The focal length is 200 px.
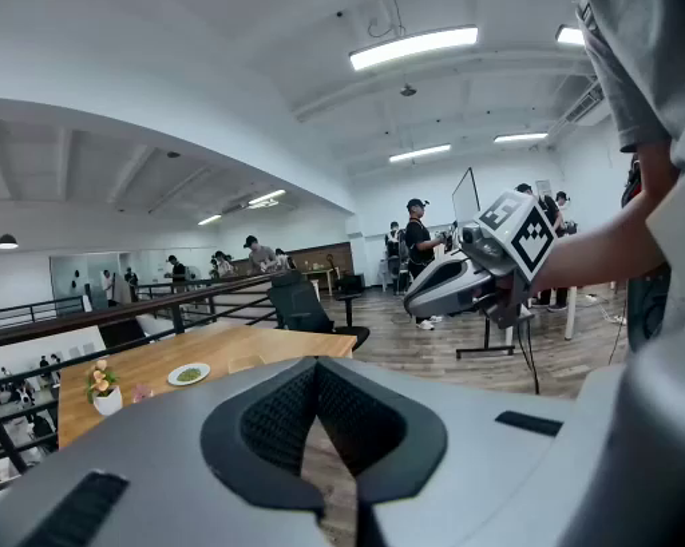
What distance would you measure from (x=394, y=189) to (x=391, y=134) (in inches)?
57.52

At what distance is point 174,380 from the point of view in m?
0.520

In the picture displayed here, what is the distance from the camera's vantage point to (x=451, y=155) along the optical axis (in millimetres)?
4371

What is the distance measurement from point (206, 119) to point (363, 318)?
3404 mm

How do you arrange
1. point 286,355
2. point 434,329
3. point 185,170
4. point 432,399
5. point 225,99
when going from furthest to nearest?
point 185,170 → point 434,329 → point 225,99 → point 286,355 → point 432,399

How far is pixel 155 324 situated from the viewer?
361.7cm

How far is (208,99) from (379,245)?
4731 mm

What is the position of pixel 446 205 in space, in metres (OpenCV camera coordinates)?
(2.593, -1.633, 4.647)

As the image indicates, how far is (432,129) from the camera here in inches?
143.36

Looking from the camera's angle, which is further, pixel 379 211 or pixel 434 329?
pixel 379 211

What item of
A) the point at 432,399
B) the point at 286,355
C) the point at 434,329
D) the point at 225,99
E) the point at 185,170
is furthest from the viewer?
the point at 185,170

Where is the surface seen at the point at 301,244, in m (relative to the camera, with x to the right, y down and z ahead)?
(-1.175, -0.852, 5.715)

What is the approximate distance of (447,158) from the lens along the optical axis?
4462mm

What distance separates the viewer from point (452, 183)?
4.521 meters

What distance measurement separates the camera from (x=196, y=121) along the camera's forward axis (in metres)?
1.158

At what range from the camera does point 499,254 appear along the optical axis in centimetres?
20.4

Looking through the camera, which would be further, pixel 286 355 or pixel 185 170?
pixel 185 170

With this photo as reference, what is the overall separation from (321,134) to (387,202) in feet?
7.887

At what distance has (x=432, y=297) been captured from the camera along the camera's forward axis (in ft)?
0.775

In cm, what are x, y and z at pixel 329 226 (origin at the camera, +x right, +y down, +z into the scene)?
(-34.0, -130.3, 551.2)

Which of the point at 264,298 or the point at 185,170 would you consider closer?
the point at 264,298

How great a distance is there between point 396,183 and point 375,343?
162.49 inches

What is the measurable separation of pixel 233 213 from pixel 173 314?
5362 mm
